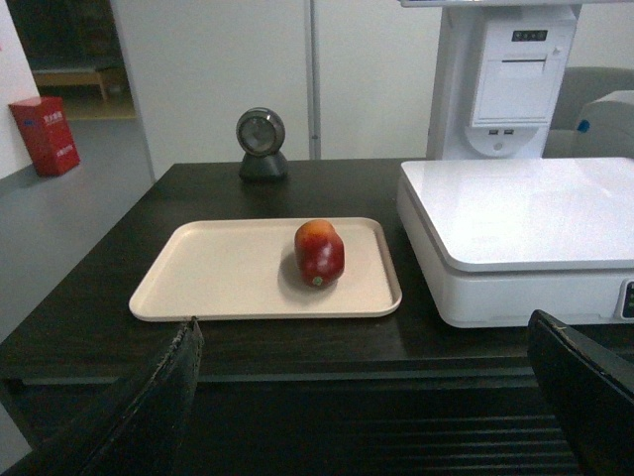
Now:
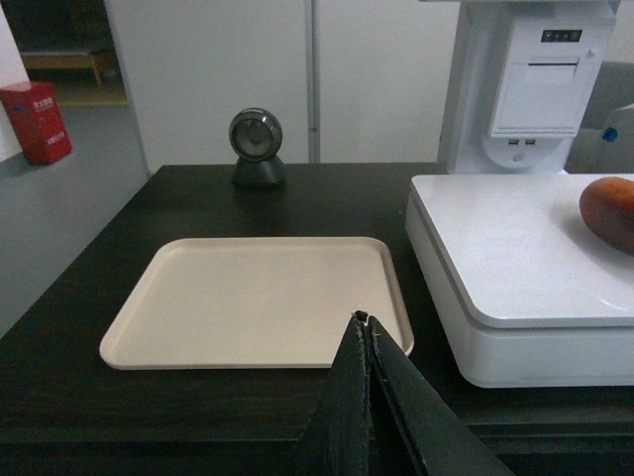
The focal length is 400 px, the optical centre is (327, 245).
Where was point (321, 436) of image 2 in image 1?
on the gripper
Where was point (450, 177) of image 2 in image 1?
[436, 162]
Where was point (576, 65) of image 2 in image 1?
[544, 62]
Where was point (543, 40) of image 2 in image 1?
[513, 39]
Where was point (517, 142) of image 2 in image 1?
[497, 132]
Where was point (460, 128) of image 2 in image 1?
[445, 120]
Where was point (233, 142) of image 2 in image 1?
[239, 138]
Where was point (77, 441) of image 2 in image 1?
[115, 375]
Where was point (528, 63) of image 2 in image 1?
[501, 60]
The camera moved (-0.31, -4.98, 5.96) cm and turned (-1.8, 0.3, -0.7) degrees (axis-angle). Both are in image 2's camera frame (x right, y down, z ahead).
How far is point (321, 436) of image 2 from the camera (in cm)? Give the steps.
In image 1: it moves with the camera, so can't triangulate
Estimated depth ≈ 6.4 cm
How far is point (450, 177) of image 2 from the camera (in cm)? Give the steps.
In image 1: (436, 162)
Lens distortion: small
Without the rotation = (436, 162) rotated by (1.8, -0.3, 0.7) degrees = (436, 150)
Disparity in y = 150 − 177 = -27 px
Pixels from centre = 150 − 245 = -95 px
Depth = (focal length × move down − pixels from centre × move ahead) ÷ disparity = (400 × (-4.98) − (-95) × 5.96) ÷ (-27) = (-1992 − (-566.2)) ÷ (-27) = -1425.8 ÷ (-27) = 52.8 cm
